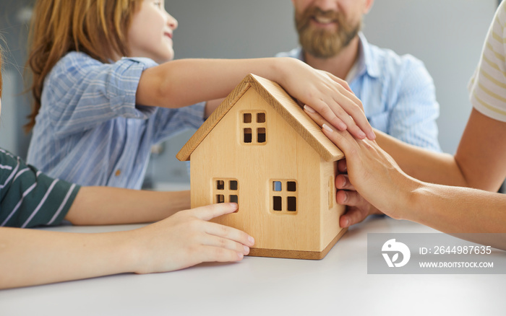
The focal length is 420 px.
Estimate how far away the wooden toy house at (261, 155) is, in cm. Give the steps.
Edges: (206, 119), (341, 236)
Real size ≈ 28.5 cm
Size in the image = √((341 - 206)² + (236 - 119)²) = 179 px
Depth = focal length × real size / size in the image = 420 × 28.5 / 179 = 66.9 cm
